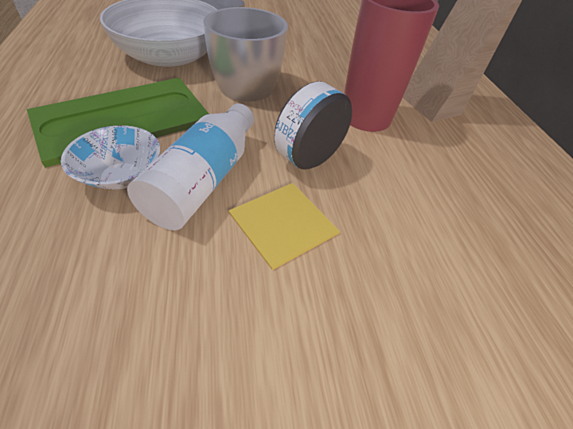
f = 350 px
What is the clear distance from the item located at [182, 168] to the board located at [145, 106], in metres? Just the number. 0.03
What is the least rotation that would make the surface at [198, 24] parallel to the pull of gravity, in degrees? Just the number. 35
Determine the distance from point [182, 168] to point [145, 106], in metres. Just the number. 0.18
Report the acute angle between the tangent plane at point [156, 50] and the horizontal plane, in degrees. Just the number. 72
